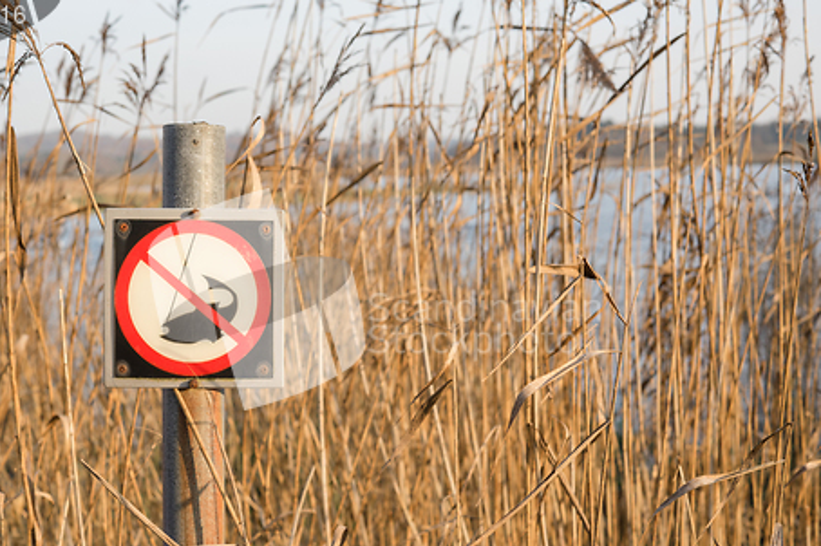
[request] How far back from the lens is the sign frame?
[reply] around 98.4 cm
